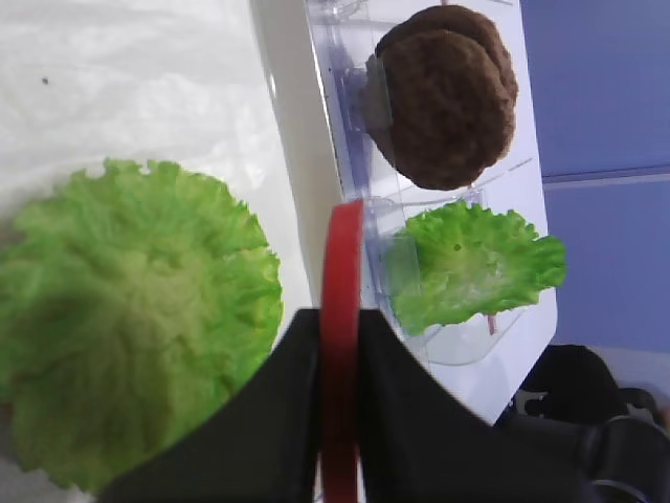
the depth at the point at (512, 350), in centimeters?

Estimated at 51.2 cm.

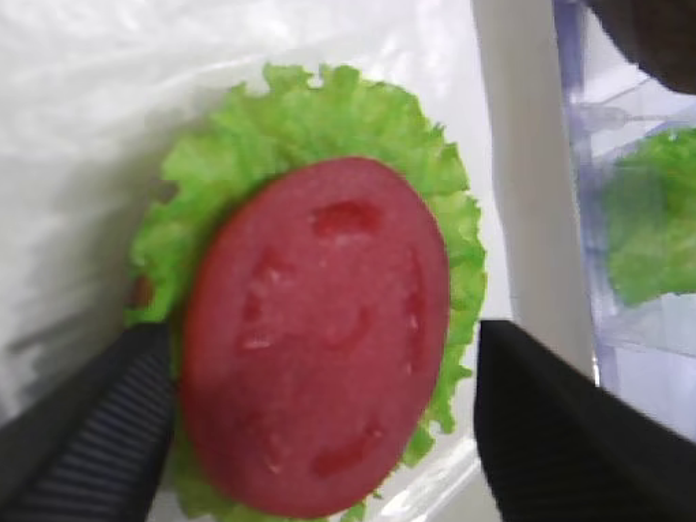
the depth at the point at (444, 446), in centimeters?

Estimated at 24.1 cm.

